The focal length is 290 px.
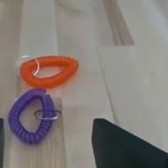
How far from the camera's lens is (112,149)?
0.090 metres

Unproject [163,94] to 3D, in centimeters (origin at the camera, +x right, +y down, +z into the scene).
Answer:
(7.3, 1.0, 29.3)

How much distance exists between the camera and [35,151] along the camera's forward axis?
0.232 m

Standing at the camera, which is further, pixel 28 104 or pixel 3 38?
pixel 3 38

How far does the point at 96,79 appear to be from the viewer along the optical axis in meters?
0.301

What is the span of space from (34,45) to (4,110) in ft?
0.347

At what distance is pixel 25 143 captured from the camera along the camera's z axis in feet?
0.773

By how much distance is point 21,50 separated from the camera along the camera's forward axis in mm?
329

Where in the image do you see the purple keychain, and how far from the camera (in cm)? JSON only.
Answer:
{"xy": [32, 116], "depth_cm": 25.7}

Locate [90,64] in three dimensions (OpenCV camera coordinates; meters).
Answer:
(0.006, -0.021, 0.317)

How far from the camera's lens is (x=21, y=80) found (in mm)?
291

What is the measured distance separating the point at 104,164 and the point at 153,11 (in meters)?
0.346

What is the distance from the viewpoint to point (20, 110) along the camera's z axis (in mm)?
254

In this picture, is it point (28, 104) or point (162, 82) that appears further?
point (162, 82)

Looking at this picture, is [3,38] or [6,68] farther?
[3,38]

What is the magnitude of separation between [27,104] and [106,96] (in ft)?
0.248

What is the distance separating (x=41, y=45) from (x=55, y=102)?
0.302 ft

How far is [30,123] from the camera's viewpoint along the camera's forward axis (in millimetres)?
251
